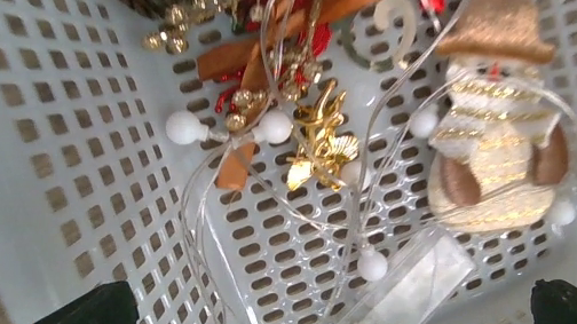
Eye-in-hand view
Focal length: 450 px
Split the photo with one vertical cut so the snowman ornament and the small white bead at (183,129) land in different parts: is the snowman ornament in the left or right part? right
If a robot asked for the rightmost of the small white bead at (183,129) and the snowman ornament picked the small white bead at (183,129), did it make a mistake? yes
